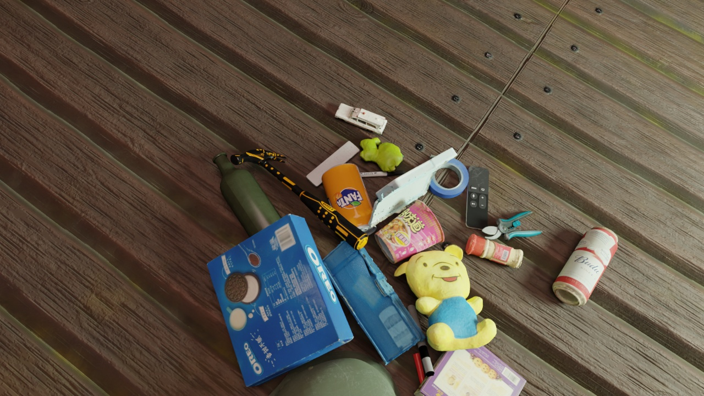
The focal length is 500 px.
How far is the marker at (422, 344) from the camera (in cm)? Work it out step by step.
Edges: (412, 304), (429, 376)
Real span across the line of sight ≈ 13.3 cm
Span in pixels = √((429 - 412)² + (376 - 304)²) = 74 px
Depth = focal length · real span / span in pixels = 500 · 13.3 / 74 = 89.9 cm
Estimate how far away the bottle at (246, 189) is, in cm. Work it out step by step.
Edges: (217, 154), (265, 227)
Real span across the line of sight ≈ 17.2 cm
Span in pixels = √((265 - 217)² + (227 - 154)²) = 87 px
Depth = focal length · real span / span in pixels = 500 · 17.2 / 87 = 98.9 cm
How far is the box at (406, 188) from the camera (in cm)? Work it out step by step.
Edges: (371, 215), (456, 154)
Real span across the line of sight ≈ 20.2 cm
Span in pixels = √((456 - 371)² + (215 - 154)²) = 105 px
Depth = focal length · real span / span in pixels = 500 · 20.2 / 105 = 96.2 cm
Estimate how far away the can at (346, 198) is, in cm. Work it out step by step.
Edges: (342, 164), (370, 234)
Real span across the line of sight ≈ 15.0 cm
Span in pixels = √((370 - 342)² + (234 - 164)²) = 75 px
Depth = focal length · real span / span in pixels = 500 · 15.0 / 75 = 100.0 cm
